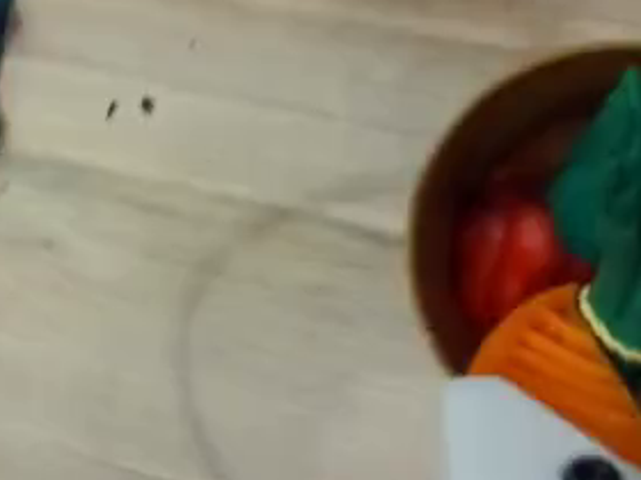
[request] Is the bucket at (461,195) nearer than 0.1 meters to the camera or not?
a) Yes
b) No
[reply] b)
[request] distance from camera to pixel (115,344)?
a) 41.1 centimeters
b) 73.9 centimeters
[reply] a)
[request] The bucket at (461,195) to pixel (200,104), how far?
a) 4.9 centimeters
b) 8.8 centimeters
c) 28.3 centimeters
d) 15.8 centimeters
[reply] d)
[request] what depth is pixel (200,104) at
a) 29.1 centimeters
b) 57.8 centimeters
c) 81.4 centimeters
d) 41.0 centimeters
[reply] d)
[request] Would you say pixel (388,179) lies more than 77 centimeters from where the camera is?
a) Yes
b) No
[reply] b)
